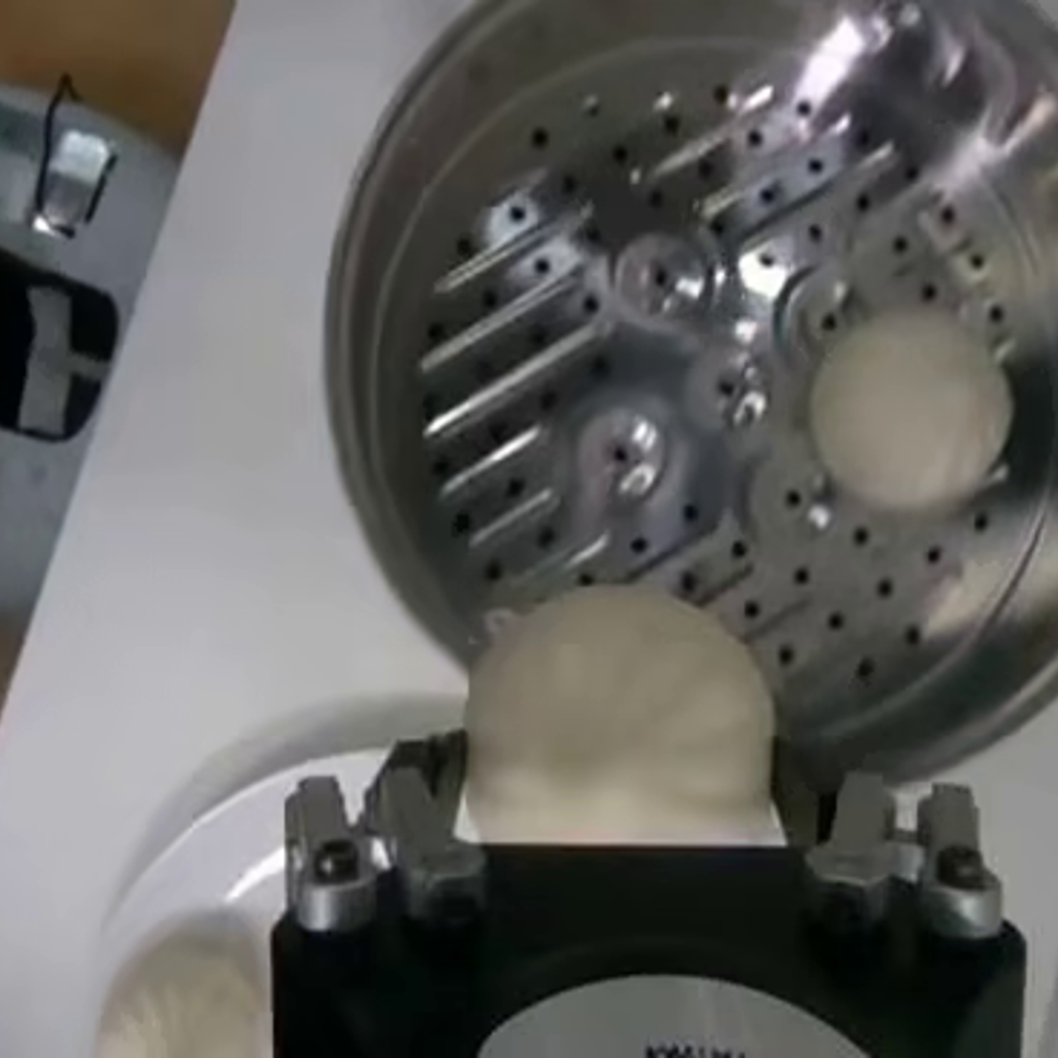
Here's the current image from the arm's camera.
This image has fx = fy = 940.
Of the seated bun near (901, 412) and the held bun near (619, 720), the one with the larger depth is the seated bun.
The width of the seated bun near (901, 412) is 7.5 cm.
